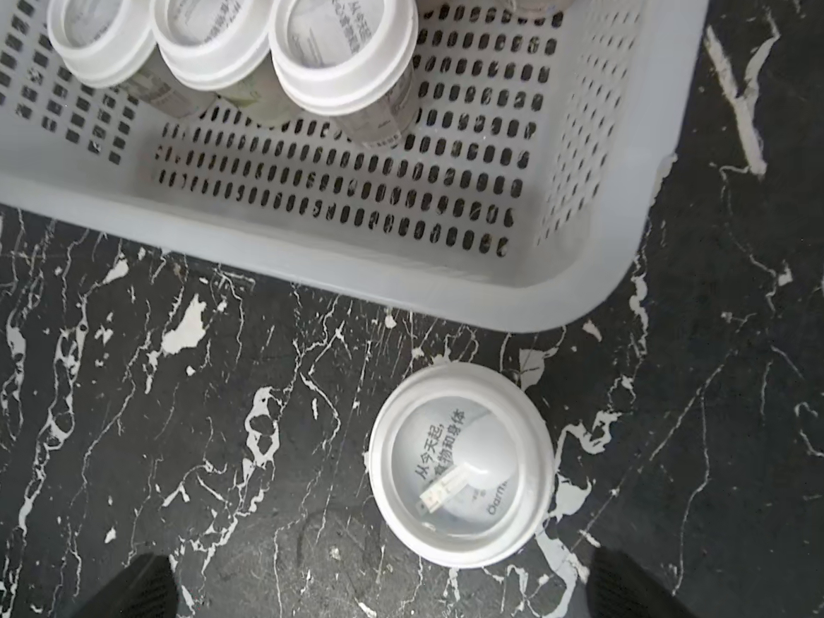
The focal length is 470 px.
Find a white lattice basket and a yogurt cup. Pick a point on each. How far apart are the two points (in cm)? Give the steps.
White lattice basket: pixel (484, 224), depth ~ 26.2 cm
Yogurt cup: pixel (343, 15), depth ~ 22.5 cm
Difference in the image plane ~ 11.5 cm
Depth difference = 26.2 - 22.5 = 3.7 cm
Total distance = sqrt(difference in the image plane**2 + depth difference**2) = sqrt(11.5**2 + 3.7**2) = 12.1 cm
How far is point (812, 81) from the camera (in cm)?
23.3
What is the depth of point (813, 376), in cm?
21.4
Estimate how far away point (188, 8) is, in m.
0.252
